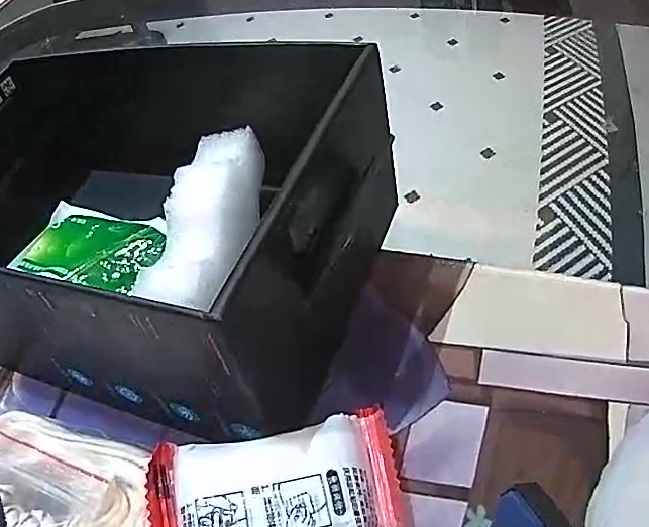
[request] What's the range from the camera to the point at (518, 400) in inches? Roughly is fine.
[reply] 7 inches
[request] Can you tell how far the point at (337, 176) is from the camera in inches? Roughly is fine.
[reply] 7 inches
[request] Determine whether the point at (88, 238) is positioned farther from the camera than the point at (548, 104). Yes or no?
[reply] no
